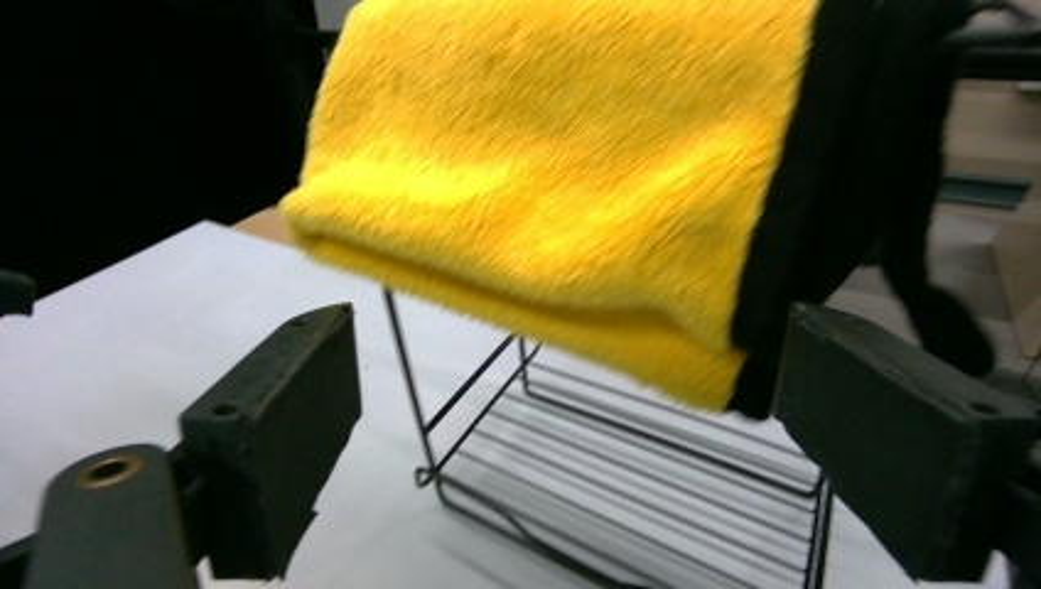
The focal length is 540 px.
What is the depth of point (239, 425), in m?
0.063
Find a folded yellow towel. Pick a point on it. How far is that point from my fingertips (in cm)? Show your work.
Where the fingertips would meet: at (561, 325), depth ≈ 11.2 cm
Folded yellow towel: at (553, 185), depth ≈ 14.6 cm
Ahead = object depth − fingertip depth = 14.6 − 11.2 = 3.4 cm
Right of the fingertips ≈ 0.1 cm
Down from the fingertips ≈ -3.6 cm
Total distance = √(ahead² + right² + down²) = √(3.4² + 0.1² + (-3.6)²) = 5.0 cm
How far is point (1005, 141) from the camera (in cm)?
106.0
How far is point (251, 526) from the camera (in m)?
0.066
